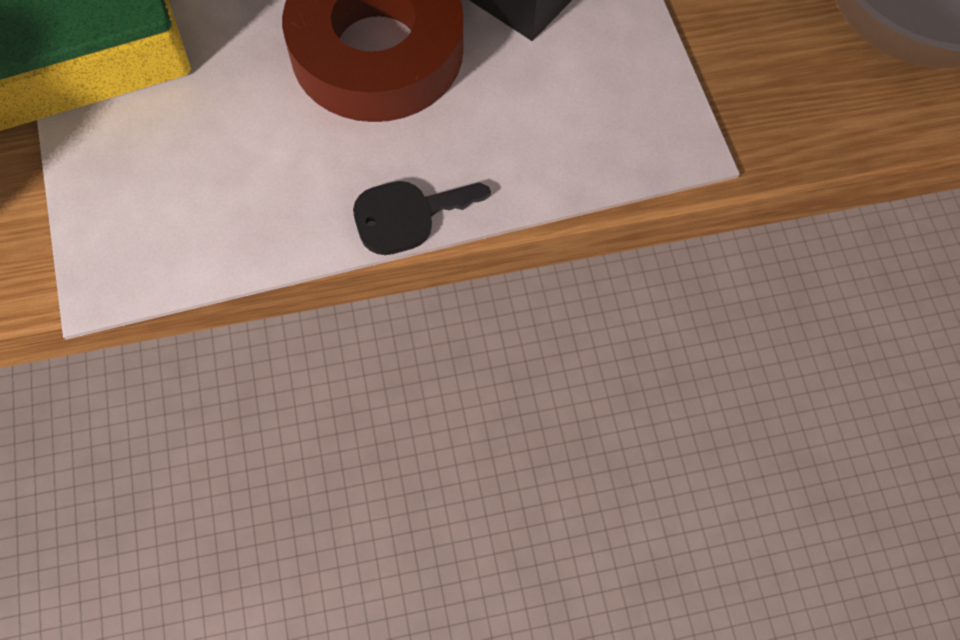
Question: Say the depth of the surface at (46, 16). I need it in cm. A rough figure will do. Don't use digits.
Answer: Thirty-four centimetres.

Question: Verify: the surface at (937, 506) has smaller depth from the camera than the surface at (71, 271). Write 1 for yes and 0 for no.
Answer: 0

Question: Work out how far the key at (406, 213) is from the camera's viewpoint. I need it in cm. A rough figure will do. Don't use digits.
Answer: Thirty-four centimetres.

Question: How distant is the surface at (953, 31) from the key at (406, 213)? I need it in cm. A rough figure will do. Don't use digits.
Answer: Twenty-three centimetres.

Question: How far away from the viewer does the surface at (425, 108) sit? I need it in cm. A rough figure will do. Don't use digits.
Answer: Thirty-six centimetres.

Question: Need depth of the surface at (399, 193) from the camera. I need it in cm. A rough figure will do. Don't use digits.
Answer: Thirty-four centimetres.

Question: How far is it from the surface at (937, 506) over to the surface at (517, 7)? I need it in cm. A rough figure will do. Don't use digits.
Answer: Ninety-four centimetres.

Question: From the camera, how far is the surface at (953, 31)? I need it in cm. A rough figure will do. Don't use digits.
Answer: Thirty-eight centimetres.

